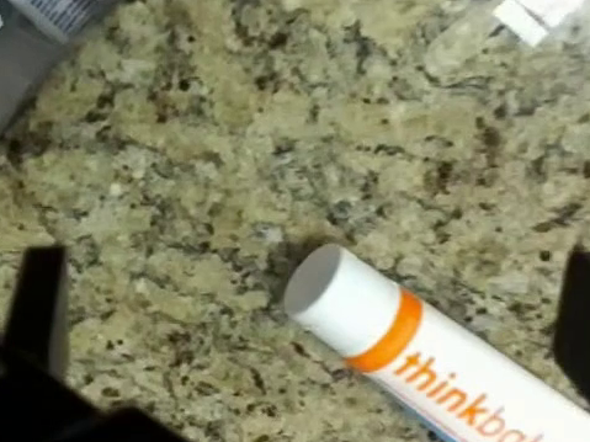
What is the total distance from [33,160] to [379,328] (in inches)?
6.02

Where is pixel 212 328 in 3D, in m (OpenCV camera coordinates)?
(-0.036, 0.046, 0.386)

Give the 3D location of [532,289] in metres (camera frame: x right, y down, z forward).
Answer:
(0.093, 0.027, 0.382)

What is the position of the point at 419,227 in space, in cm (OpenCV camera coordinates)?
(4.8, 0.2, 36.9)

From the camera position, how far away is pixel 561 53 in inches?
13.53

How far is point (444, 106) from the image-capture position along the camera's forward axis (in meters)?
0.350

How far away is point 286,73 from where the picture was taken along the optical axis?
343 mm

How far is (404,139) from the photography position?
0.354 meters

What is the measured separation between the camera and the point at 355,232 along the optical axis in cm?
37.0

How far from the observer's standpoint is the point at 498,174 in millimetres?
362

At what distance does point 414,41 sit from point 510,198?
0.074 m

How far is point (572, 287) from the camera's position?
167 mm

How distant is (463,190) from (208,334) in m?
0.120

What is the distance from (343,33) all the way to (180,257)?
0.369ft

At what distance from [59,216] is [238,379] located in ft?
0.345

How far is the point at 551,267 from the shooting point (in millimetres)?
379

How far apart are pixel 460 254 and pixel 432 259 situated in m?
0.011

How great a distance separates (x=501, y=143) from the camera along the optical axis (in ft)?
1.172
